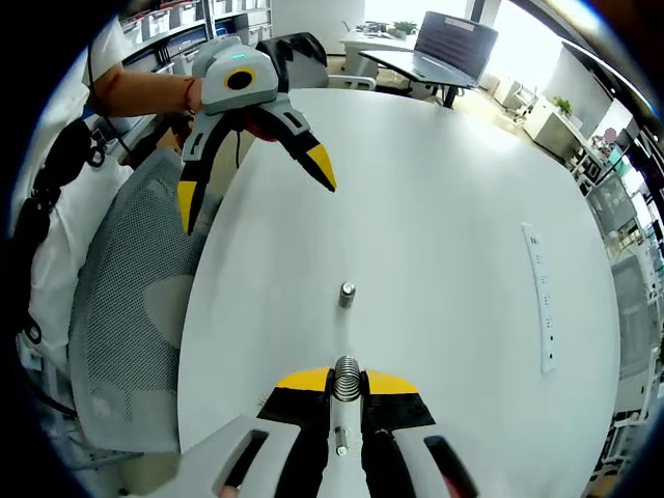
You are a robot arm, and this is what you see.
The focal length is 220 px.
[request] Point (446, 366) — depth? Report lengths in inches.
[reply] 9.4 in
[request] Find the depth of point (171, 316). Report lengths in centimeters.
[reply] 25.2 cm
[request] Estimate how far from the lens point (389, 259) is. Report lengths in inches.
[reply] 11.5 in
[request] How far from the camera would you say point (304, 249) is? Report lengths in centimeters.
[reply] 29.2 cm
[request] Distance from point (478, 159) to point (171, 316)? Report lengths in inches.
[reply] 26.9 in
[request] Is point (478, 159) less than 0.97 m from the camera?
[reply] yep
